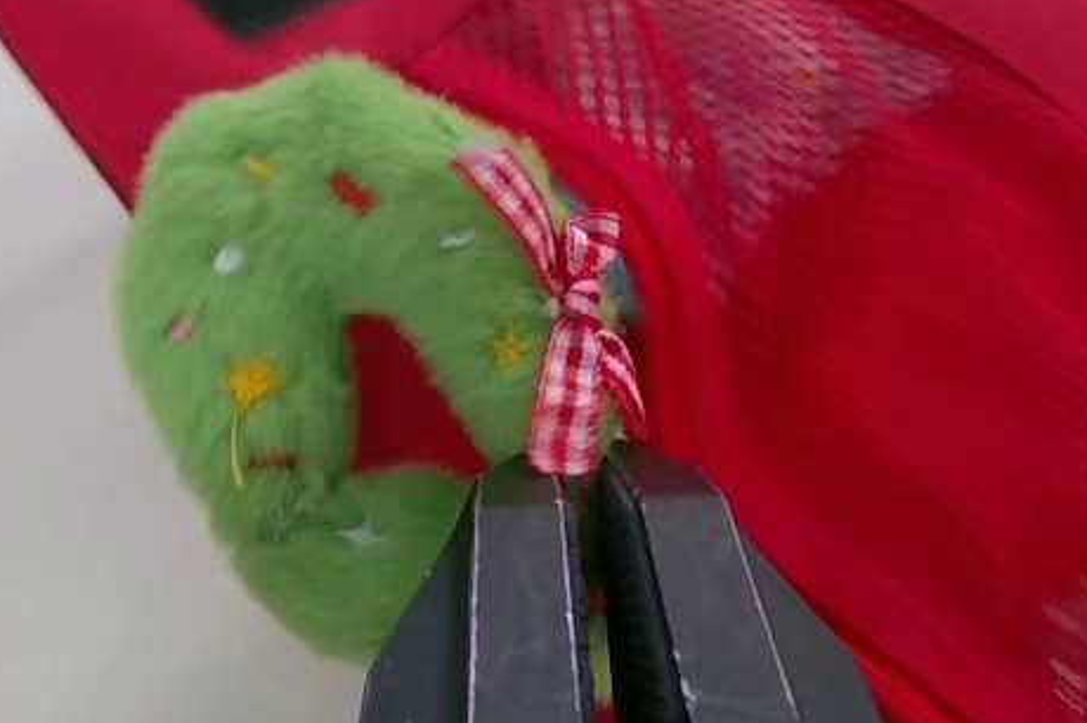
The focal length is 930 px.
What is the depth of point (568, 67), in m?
0.154
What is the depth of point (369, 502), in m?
0.109
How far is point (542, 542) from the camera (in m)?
0.074
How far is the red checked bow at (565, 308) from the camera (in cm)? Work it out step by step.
Physical size ~ 2.9 cm
Edge pixels: (533, 180), (600, 443)
Size in pixels = sqrt((600 - 533)**2 + (443 - 180)**2) = 271 px
Depth = focal length * physical size / size in pixels = 930 * 2.9 / 271 = 10.0 cm
